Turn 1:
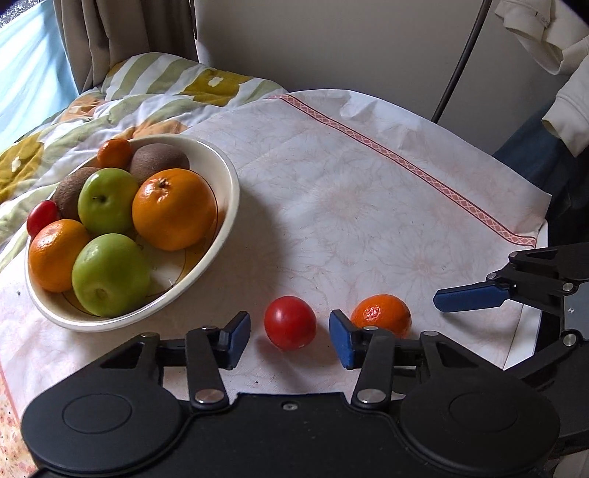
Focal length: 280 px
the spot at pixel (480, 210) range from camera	10.0 in
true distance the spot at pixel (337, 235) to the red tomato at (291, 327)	4.0 in
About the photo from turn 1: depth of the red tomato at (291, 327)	5.9 in
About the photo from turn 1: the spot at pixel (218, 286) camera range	7.5 in
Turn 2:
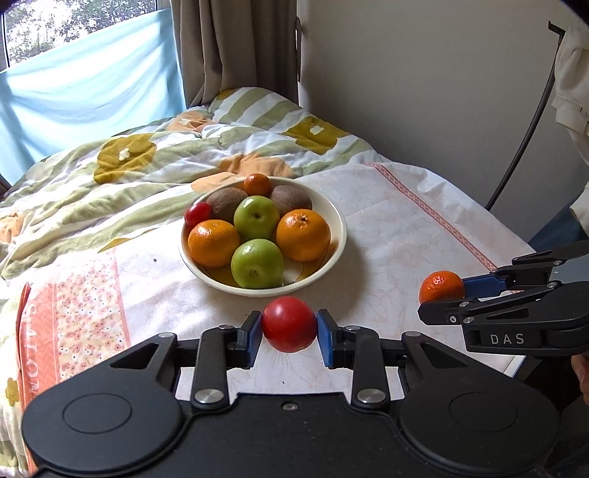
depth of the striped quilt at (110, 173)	29.7 in
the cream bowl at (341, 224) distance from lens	12.8 in
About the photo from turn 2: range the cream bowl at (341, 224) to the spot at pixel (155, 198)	22.1 in
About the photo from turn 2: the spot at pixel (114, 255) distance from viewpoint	13.0 in
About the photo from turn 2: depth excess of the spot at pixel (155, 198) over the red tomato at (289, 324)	20.7 in
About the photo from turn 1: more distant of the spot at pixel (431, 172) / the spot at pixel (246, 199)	the spot at pixel (431, 172)
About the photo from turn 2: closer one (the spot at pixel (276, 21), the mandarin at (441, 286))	the mandarin at (441, 286)
